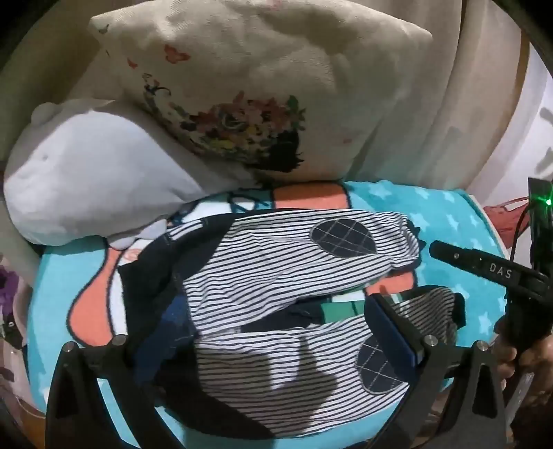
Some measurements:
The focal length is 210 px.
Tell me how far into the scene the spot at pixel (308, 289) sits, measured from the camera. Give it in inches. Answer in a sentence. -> The depth of the spot at pixel (308, 289) is 9.1 inches.
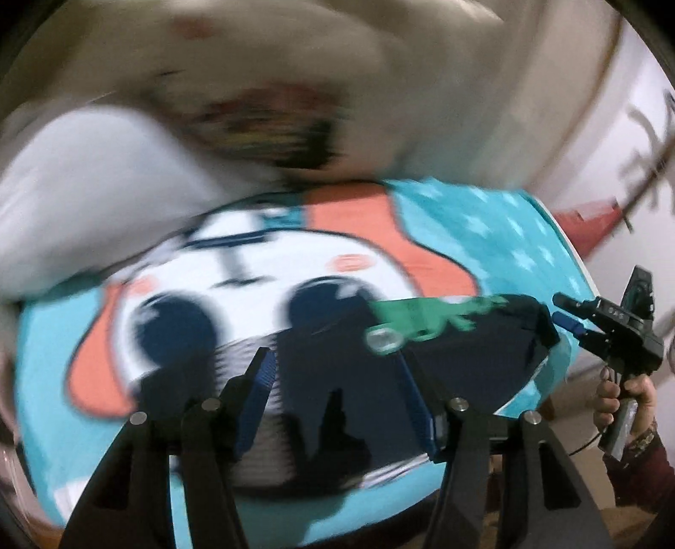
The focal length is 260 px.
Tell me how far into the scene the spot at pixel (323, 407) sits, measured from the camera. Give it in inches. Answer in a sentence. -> The depth of the spot at pixel (323, 407) is 6.6 inches.
